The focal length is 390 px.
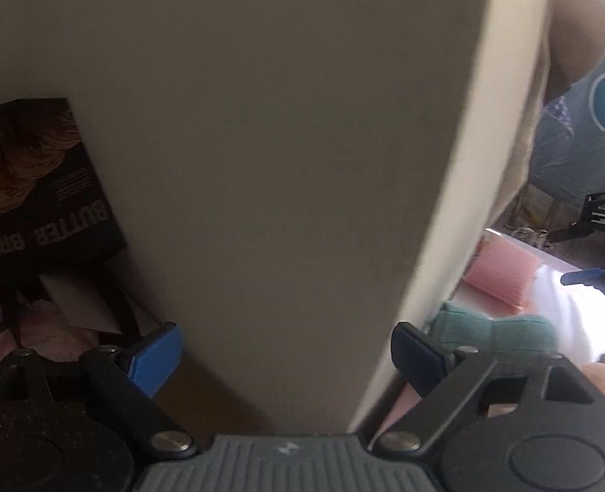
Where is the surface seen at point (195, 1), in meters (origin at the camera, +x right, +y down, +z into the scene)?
(-0.061, -0.140, 0.185)

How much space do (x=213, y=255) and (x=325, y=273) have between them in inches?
4.08

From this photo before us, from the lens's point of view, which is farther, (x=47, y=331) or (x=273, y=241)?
(x=47, y=331)

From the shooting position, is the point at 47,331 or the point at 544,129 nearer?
the point at 47,331

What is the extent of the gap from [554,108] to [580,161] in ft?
1.991

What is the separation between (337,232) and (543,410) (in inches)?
5.57

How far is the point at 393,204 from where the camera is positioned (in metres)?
0.169

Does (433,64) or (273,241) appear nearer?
(433,64)

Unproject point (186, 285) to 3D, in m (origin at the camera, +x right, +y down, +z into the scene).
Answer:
(-0.101, 0.034, 0.327)

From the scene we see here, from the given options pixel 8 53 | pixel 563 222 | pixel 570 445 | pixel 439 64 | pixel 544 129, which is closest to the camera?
pixel 570 445

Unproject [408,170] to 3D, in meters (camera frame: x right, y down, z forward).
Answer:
(0.045, -0.032, 0.157)

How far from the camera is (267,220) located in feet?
0.736

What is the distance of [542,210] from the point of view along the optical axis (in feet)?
4.409

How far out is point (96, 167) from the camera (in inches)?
14.42

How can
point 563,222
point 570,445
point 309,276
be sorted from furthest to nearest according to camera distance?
point 563,222, point 309,276, point 570,445

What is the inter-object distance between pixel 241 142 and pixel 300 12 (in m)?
0.084

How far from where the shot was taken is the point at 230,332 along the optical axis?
0.308 meters

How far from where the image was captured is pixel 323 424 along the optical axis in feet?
0.930

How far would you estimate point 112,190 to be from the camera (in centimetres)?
35.7

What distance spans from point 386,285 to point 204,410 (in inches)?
9.59

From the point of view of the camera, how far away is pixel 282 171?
0.659ft

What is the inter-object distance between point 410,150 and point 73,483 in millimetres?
154

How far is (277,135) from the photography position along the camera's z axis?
192 millimetres
